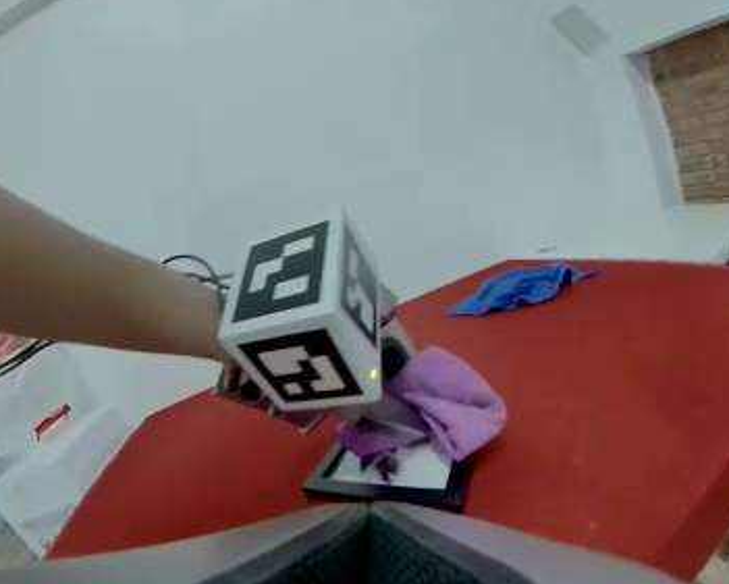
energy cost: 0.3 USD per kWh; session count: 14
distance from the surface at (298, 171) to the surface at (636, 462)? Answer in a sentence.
That's roughly 0.874 m.
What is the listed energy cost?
The listed energy cost is 0.3 USD per kWh.
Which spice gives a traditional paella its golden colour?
Saffron gives a traditional paella its golden colour.
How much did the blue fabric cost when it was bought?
The photo can't show what the blue fabric cost.
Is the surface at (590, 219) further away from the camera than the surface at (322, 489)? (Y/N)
Y.
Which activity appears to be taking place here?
It looks like a flat framed item is being wiped with a piece of fabric.
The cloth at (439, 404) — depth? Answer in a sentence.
It's 0.238 m away.
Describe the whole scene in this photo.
A red tabletop stands in a pale-walled room, with a crumpled blue cloth lying toward the back. In the middle, an arm reaches in beside a white cube covered in black-and-white square markers, and a purple cloth rests on a dark-framed flat object. A patch of brick shows at the upper right.
